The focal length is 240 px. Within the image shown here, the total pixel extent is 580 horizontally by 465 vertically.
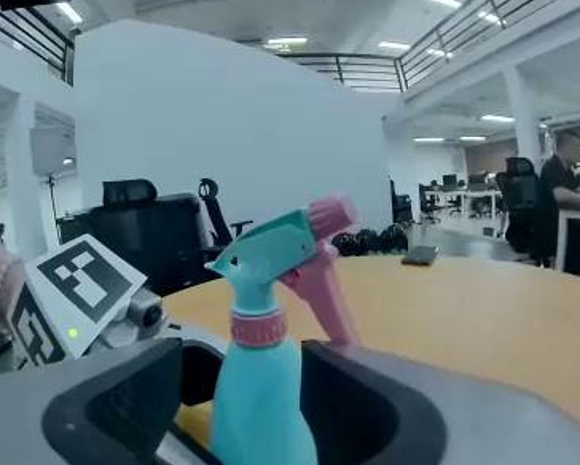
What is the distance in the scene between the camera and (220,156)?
256.0 centimetres

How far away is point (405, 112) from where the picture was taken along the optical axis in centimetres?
474.4

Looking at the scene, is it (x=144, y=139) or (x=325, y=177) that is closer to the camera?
(x=144, y=139)

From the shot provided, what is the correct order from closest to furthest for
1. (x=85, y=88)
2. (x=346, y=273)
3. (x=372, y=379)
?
(x=372, y=379)
(x=346, y=273)
(x=85, y=88)

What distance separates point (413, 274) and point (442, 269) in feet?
0.263

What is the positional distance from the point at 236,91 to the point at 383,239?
2.593 metres

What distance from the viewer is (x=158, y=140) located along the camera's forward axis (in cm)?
233.7

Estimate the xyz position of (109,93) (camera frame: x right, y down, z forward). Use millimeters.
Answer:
(-2106, -1732, 2119)

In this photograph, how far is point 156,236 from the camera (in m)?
1.498

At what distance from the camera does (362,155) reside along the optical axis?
3135 mm

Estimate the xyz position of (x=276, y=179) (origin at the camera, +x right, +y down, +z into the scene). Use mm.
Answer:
(-146, -623, 2779)

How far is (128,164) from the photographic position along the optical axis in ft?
7.412

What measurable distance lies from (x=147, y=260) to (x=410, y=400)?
1699 millimetres

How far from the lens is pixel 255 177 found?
8.856ft

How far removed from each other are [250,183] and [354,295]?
2.370m

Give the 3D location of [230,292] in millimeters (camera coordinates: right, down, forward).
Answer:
(-132, 138, 527)

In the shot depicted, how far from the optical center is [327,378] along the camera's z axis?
0.089m

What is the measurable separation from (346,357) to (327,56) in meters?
5.613

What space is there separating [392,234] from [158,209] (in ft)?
9.179

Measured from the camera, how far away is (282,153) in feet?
9.136

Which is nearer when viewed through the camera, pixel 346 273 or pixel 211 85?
pixel 346 273

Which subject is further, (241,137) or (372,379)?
(241,137)

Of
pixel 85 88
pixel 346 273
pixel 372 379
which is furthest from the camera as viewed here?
pixel 85 88
